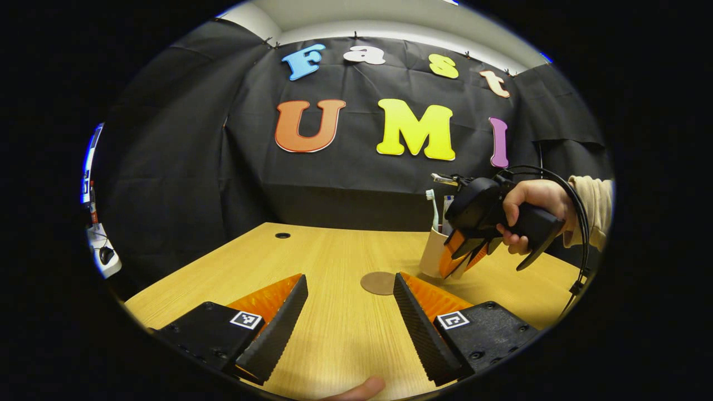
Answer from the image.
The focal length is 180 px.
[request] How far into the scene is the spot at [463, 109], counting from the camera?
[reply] about 61.3 cm
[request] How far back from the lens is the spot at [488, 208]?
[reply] about 17.9 cm
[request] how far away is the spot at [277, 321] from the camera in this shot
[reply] about 7.1 cm
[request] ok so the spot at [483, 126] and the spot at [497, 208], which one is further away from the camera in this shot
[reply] the spot at [483, 126]
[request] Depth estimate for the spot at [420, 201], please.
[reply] about 65.8 cm
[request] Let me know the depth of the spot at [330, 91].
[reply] about 61.0 cm
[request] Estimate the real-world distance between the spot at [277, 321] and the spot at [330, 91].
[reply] about 82.3 cm
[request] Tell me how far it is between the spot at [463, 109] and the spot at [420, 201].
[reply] about 56.6 cm
